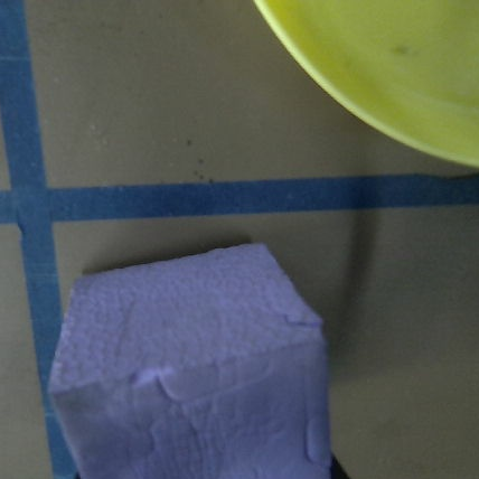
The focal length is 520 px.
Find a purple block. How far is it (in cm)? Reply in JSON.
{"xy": [189, 383], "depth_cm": 11.2}
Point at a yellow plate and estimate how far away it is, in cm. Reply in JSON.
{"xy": [425, 69], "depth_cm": 14.7}
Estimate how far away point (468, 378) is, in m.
0.20
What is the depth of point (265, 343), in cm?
11.5
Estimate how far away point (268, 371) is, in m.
0.11
